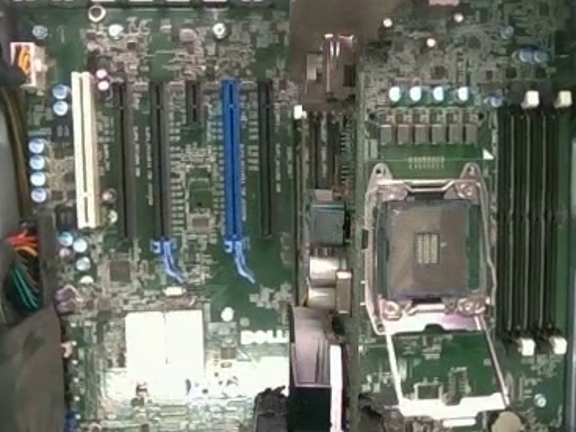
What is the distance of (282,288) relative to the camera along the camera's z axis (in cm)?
36.7

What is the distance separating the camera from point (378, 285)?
1.217 feet

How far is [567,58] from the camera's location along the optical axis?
1.224ft

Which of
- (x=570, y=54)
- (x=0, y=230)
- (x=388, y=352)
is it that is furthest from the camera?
(x=570, y=54)

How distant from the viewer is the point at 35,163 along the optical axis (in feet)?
1.12

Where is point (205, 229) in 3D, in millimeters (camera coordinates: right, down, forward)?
(-48, 8, 360)

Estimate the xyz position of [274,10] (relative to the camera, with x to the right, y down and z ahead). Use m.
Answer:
(-0.008, -0.119, 0.357)

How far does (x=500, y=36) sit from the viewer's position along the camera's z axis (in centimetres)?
36.8

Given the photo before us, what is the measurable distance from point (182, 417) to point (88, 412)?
0.06m

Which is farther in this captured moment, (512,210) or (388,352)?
(512,210)

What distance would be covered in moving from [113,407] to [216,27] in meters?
0.23

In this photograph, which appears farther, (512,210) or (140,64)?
(512,210)

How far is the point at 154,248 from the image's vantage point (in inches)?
13.79

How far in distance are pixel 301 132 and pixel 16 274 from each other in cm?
17.2

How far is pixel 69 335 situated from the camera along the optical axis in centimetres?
35.9

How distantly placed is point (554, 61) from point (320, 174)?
0.16m

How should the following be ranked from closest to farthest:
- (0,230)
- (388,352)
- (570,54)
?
(0,230)
(388,352)
(570,54)

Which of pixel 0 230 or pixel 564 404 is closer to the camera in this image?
pixel 0 230

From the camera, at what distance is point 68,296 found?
353mm

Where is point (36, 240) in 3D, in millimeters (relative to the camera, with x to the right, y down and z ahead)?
(-135, 13, 331)

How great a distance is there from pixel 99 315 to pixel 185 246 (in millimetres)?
65

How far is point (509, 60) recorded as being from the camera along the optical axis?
1.215 ft

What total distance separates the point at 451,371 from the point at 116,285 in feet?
0.69
